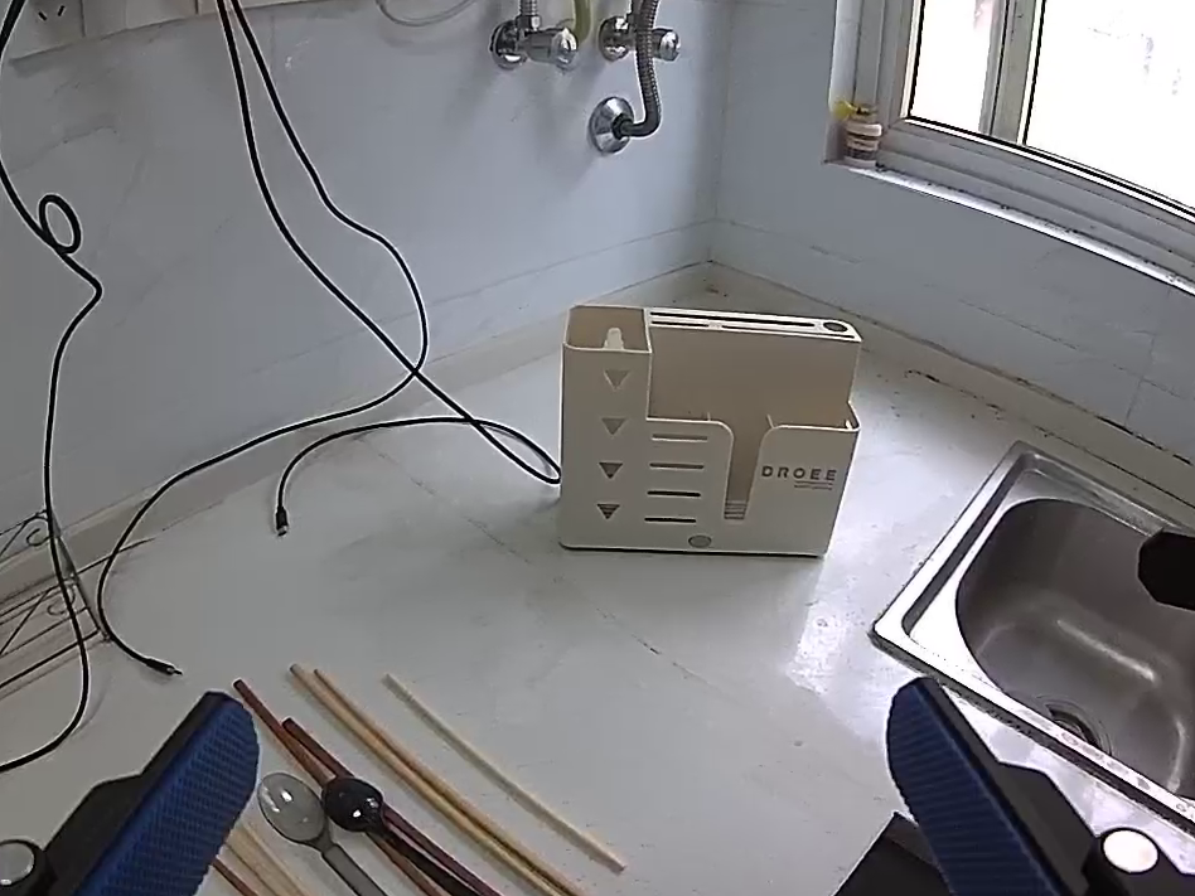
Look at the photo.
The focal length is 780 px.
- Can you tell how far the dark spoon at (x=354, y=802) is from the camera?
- Its depth is about 39.4 cm.
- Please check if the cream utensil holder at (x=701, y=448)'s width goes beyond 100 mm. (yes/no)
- Yes
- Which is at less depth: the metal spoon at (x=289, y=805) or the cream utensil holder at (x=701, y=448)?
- I'd say the metal spoon.
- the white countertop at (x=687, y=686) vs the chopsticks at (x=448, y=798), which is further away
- The white countertop.
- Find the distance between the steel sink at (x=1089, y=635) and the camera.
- It's about 67.6 cm away.
